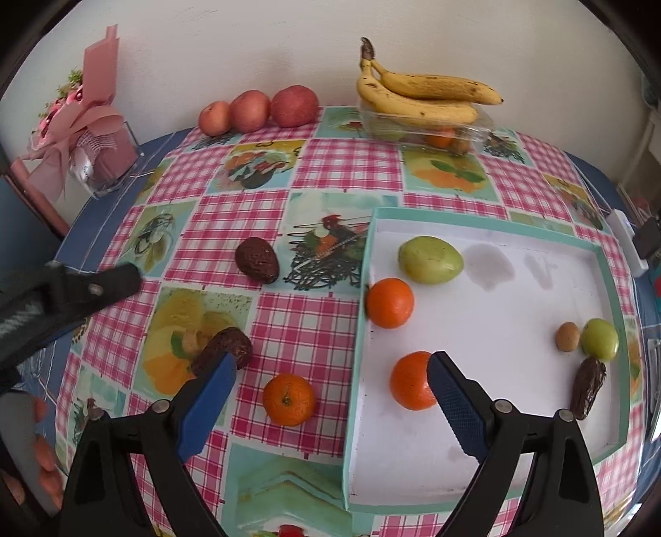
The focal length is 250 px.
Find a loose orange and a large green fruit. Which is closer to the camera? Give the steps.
Loose orange: at (288, 399), depth ~ 14.5 cm
Large green fruit: at (430, 259), depth ~ 17.0 cm
Depths: 14.5 < 17.0
Closer: loose orange
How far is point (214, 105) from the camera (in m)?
0.334
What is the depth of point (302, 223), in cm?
24.4
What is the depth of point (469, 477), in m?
0.122
